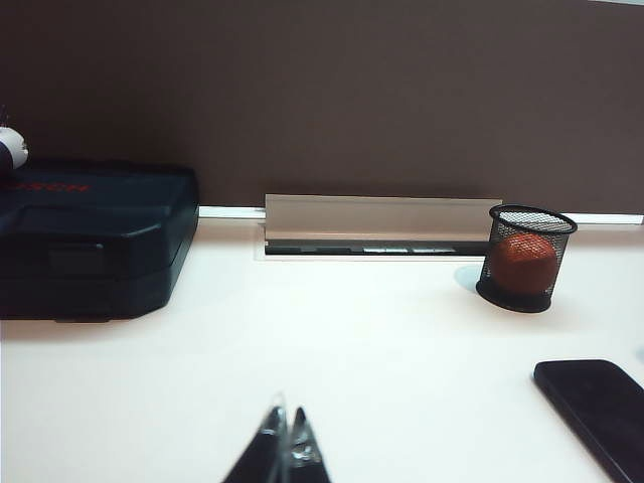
Query: Find how much deeper the point at 565,73 is than the point at 225,292 in this image. [centimetres]
Result: Approximately 17.6cm.
Query: checking depth order, the point at 220,284 or the point at 116,336 nearer the camera?
Result: The point at 116,336.
Query: Estimate how far from the lens the point at 433,336 is. [centimetres]
Result: Approximately 45.0cm.
Query: hey which is further back, the point at 406,327 or the point at 458,285
Result: The point at 458,285.
Query: If you stretched a string from the point at 433,336 straight to the point at 565,73, how long would it be? [centimetres]
Result: Approximately 47.9cm.
Query: How far is the point at 458,285 from the point at 225,292? [centimetres]
Result: Approximately 27.5cm.
Query: Measure the point at 220,284 to the point at 406,327, straight line. [centimetres]
Result: Approximately 21.2cm.
